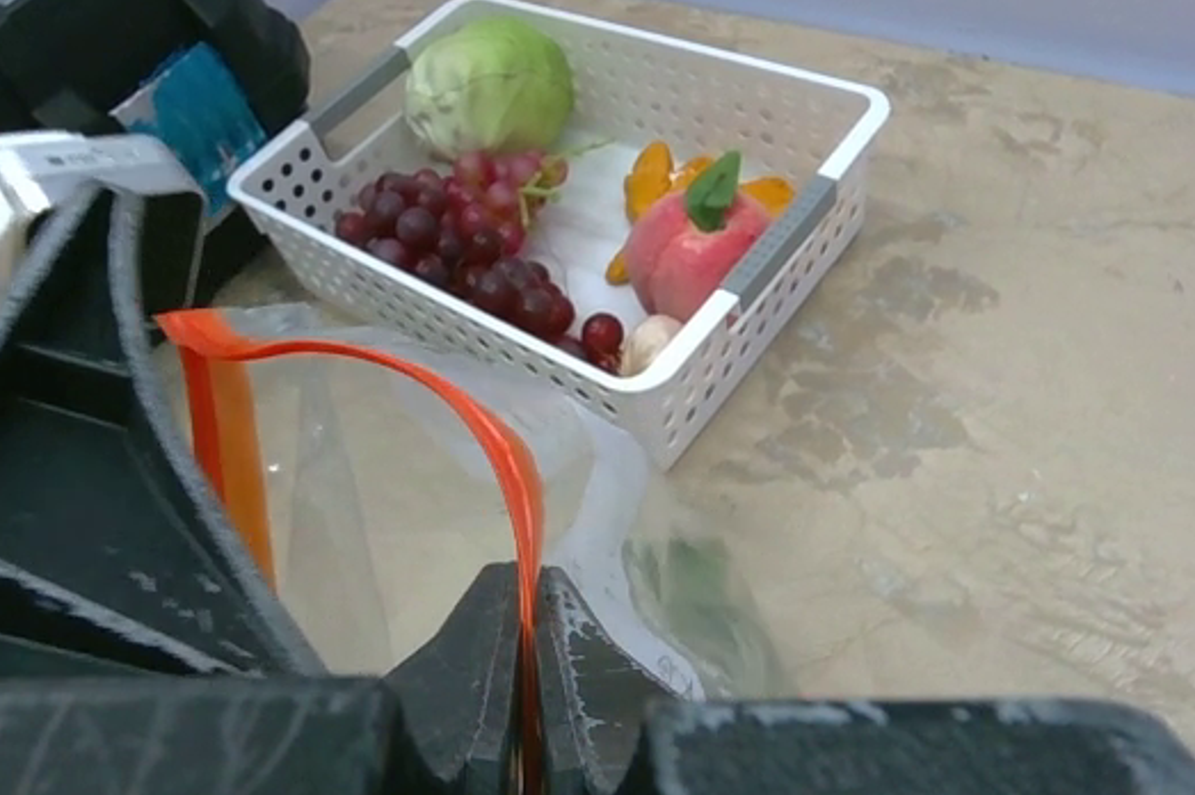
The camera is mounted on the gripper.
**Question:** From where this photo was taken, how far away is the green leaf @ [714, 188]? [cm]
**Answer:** Estimated at 46.0 centimeters.

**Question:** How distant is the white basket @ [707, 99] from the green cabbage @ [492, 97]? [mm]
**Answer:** Looks like 117 millimeters.

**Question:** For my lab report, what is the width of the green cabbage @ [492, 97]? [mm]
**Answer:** Somewhere near 94 millimeters.

